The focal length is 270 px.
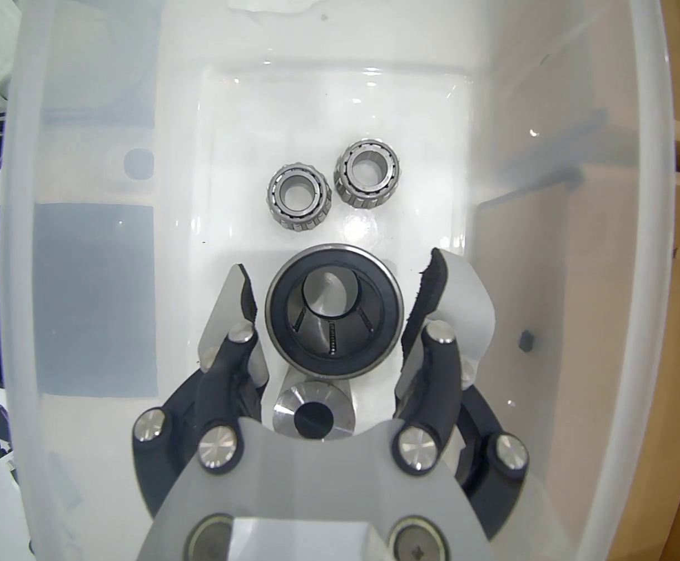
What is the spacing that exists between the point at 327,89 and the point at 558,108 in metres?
0.121

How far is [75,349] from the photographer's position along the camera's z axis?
16.7 cm

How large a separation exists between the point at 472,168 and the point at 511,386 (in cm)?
12.3

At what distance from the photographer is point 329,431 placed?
122 mm

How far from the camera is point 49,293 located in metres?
0.163

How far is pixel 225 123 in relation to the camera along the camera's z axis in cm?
15.6

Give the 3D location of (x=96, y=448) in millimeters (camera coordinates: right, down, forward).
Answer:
(-176, 122, 178)

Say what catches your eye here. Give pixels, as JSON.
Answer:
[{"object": "black-rimmed bushing", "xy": [333, 316]}]

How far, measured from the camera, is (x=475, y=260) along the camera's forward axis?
16.2cm

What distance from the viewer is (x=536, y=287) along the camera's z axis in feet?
0.373

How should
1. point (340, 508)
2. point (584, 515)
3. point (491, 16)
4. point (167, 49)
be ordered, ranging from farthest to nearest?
point (167, 49) → point (491, 16) → point (584, 515) → point (340, 508)

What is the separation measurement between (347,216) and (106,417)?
0.701 ft

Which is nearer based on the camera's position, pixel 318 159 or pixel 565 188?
pixel 565 188

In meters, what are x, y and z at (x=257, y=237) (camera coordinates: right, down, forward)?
(-0.053, -0.026, 0.163)

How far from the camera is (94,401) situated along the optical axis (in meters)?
0.172

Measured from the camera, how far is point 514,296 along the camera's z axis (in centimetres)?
12.8

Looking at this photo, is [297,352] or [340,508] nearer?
[340,508]

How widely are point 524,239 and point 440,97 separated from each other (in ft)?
0.339
